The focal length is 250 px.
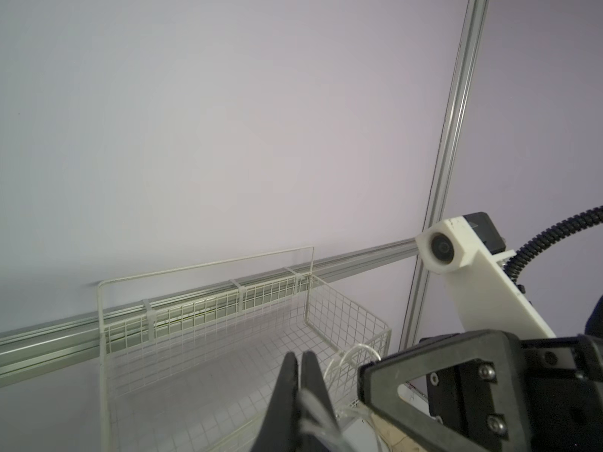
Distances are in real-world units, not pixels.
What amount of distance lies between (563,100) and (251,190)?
60.7cm

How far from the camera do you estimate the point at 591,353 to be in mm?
116

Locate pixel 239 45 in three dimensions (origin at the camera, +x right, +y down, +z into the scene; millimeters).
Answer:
(-68, -186, 277)

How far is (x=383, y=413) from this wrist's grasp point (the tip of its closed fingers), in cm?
5.7

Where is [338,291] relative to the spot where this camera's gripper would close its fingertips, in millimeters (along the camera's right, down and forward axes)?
(72, 71, 404)

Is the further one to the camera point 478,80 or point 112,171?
point 478,80

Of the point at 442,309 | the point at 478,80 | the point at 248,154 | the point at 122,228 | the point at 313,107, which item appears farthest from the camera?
the point at 442,309

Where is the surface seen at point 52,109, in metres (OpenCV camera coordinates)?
(-0.199, -0.088, 0.202)

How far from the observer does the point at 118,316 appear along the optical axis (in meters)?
0.256

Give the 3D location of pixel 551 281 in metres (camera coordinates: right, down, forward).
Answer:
(0.510, 0.106, 0.513)

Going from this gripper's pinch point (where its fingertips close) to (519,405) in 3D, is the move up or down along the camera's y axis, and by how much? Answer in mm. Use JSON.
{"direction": "down", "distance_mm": 32}

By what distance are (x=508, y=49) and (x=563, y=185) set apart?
0.287m

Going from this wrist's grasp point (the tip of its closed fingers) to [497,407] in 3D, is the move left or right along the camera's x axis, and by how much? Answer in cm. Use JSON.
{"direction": "right", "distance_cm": 9.4}

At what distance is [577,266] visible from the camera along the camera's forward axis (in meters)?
0.482

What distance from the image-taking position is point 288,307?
425mm

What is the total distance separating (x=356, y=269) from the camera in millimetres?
499

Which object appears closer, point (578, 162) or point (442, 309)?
point (578, 162)

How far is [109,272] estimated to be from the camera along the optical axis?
0.254m

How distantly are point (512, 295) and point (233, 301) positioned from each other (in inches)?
10.95

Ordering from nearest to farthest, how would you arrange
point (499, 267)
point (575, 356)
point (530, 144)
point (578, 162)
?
point (575, 356), point (499, 267), point (578, 162), point (530, 144)

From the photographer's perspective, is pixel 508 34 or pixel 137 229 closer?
pixel 137 229

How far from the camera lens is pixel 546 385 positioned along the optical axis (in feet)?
0.414

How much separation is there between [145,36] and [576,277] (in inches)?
29.93

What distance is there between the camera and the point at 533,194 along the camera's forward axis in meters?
0.521

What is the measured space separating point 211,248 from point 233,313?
0.274 ft

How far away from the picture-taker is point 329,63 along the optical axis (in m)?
0.357

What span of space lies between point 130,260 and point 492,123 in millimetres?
719
